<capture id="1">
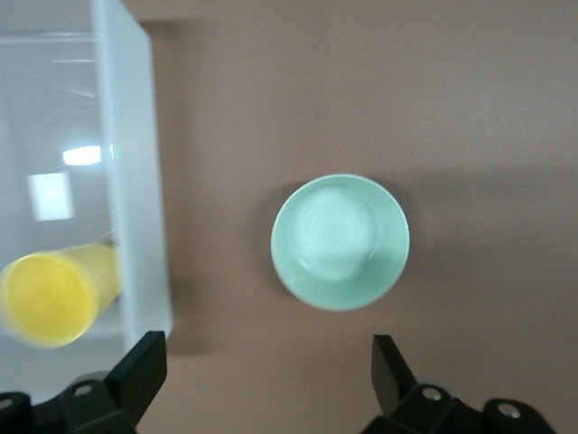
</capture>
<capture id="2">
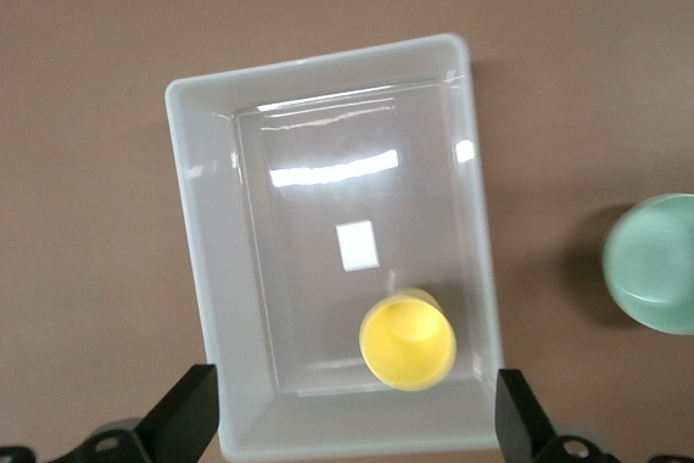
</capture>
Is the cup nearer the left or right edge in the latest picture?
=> right
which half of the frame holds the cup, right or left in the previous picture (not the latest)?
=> left
